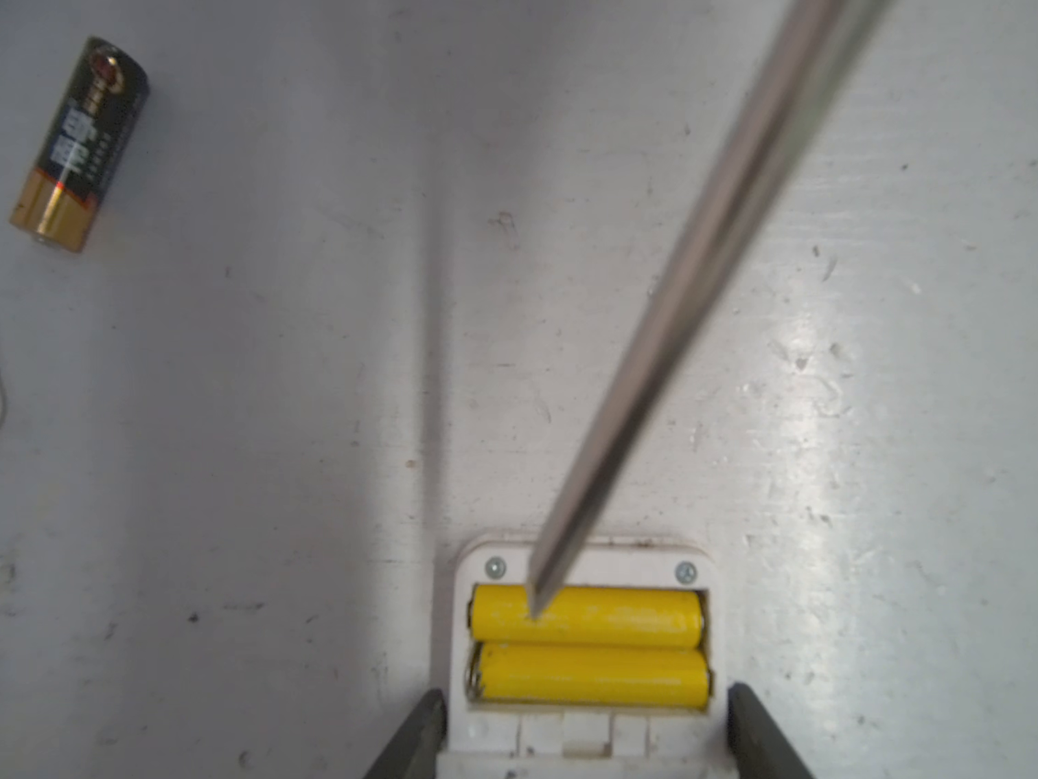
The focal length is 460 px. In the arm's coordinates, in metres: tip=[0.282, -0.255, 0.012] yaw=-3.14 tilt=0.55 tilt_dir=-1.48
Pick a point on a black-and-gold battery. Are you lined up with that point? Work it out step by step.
Black-and-gold battery: at (106, 95)
Where the gripper would land: (562, 713)
Offset right in the picture: about -0.101 m
Offset up in the picture: about 0.123 m
Picture right, in the arm's axes = (cos(yaw), sin(yaw)) = (cos(-3.14), sin(-3.14)) = (-1.000, -0.002)
Picture up, in the arm's axes = (-sin(yaw), cos(yaw)) = (0.002, -1.000)
Move = offset right * picture right + offset up * picture up = -0.101 * (-1.000, -0.002) + 0.123 * (0.002, -1.000) = (0.101, -0.123) m
Goal = tip + move = (0.282, -0.255) + (0.101, -0.123) = (0.383, -0.378) m
Distance to move = sqrt(0.101^2 + (-0.123)^2) = 0.159 m
Lined up (within 0.02 m)? 0.159 >= 0.02, so no
